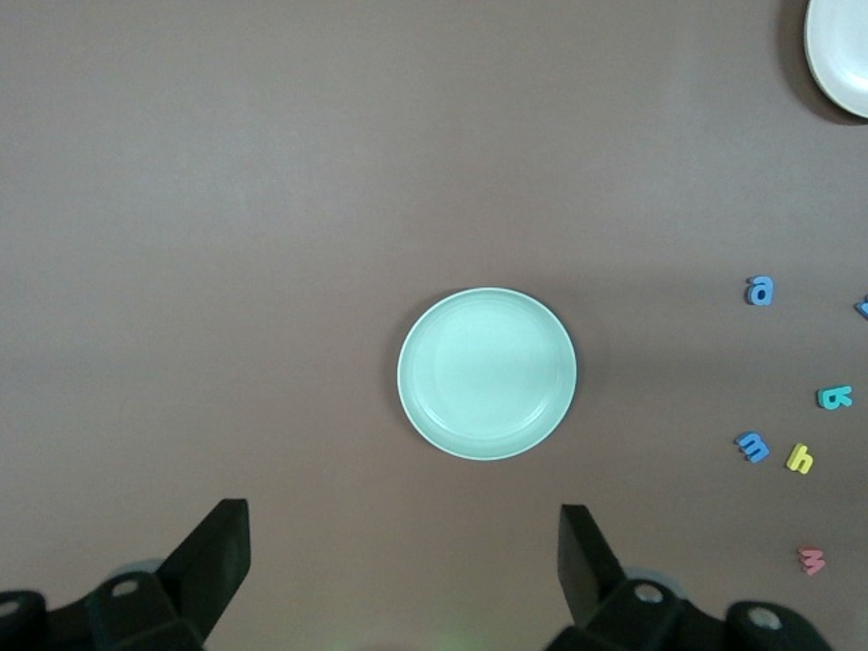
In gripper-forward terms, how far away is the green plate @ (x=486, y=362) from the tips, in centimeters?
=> Around 43.8 centimeters forward.
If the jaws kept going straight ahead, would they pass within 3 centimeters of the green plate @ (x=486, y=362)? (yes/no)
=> no
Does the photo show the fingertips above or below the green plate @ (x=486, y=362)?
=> In the photo, the fingertips are below the green plate @ (x=486, y=362).
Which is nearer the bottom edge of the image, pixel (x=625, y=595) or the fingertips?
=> Pixel (x=625, y=595) is closer to the bottom edge than the fingertips.
